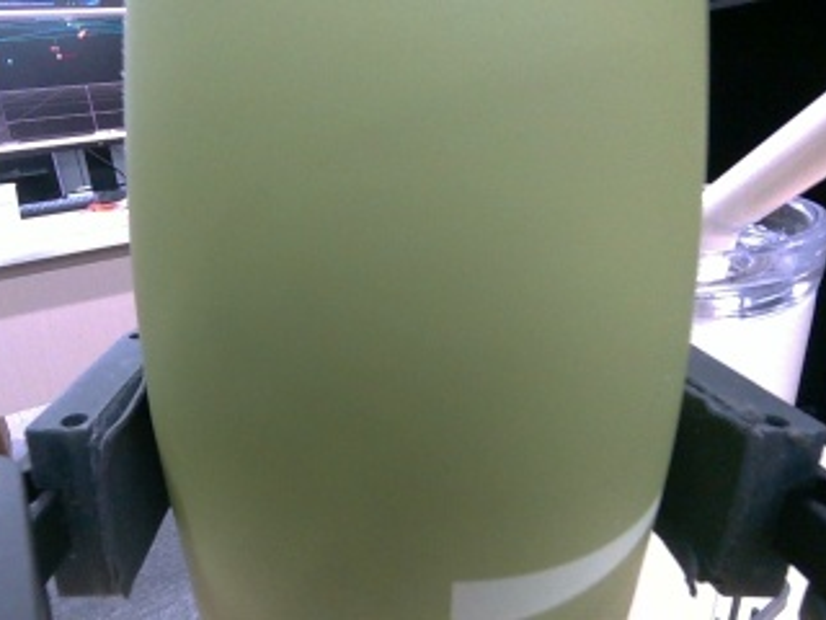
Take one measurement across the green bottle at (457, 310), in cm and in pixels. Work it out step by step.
Actual size: about 6.1 cm
Opposite edges: (140, 310), (687, 310)
Size in pixels = 687 - 140 = 547 px
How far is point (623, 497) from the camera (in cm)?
6.3
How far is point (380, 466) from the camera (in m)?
0.06
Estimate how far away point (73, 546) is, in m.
0.07
